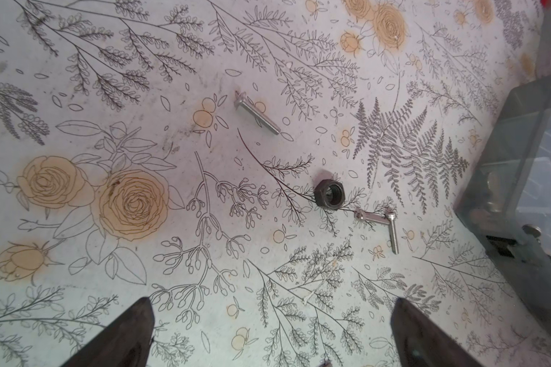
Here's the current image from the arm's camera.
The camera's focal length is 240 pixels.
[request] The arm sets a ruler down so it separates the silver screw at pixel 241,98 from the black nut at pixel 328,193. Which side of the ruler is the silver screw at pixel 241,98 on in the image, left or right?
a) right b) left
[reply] b
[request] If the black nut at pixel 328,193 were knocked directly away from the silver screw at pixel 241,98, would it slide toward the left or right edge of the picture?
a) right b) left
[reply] a
